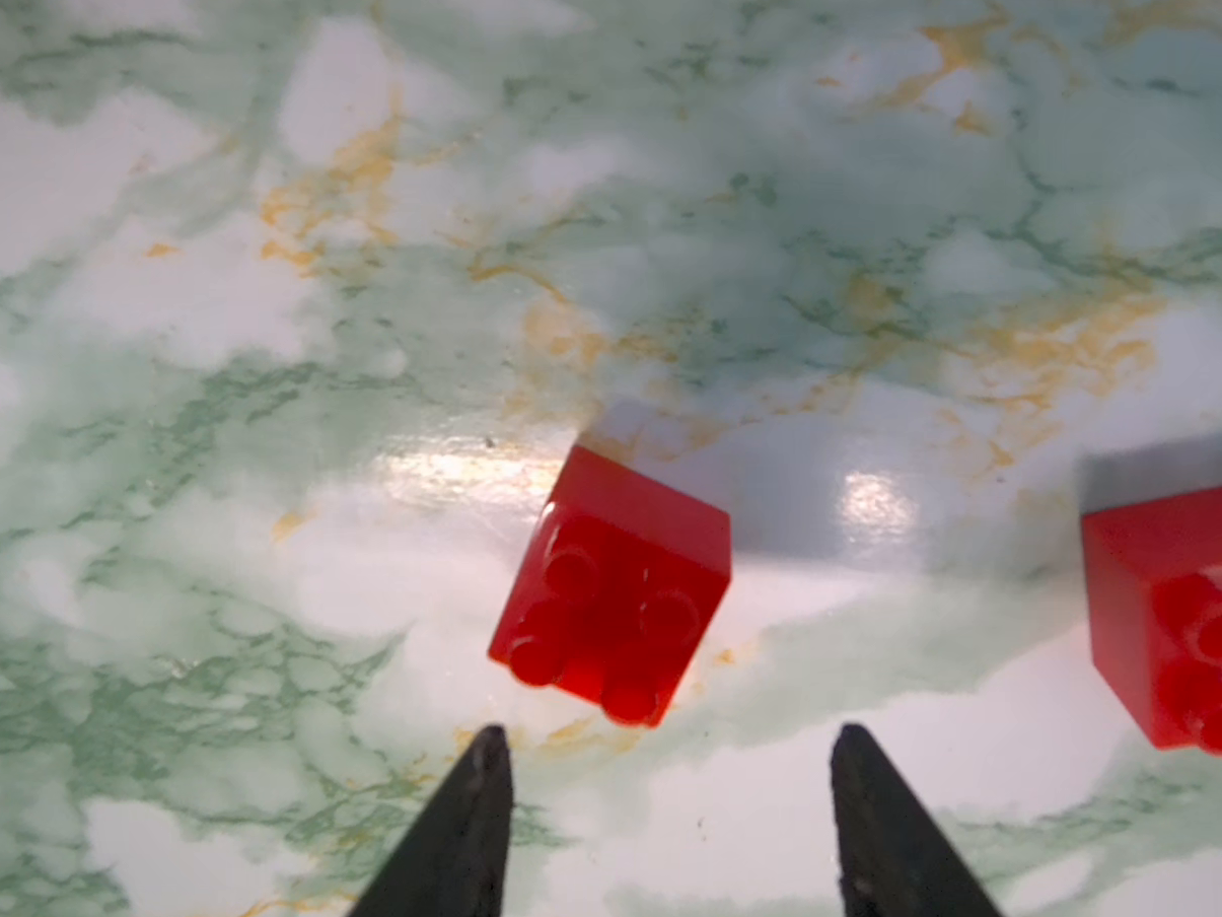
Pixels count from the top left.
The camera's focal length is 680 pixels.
### What would you say the width of the loose brick at pixel (613, 584) is, in centimeters? Return JSON.
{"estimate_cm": 3.0}

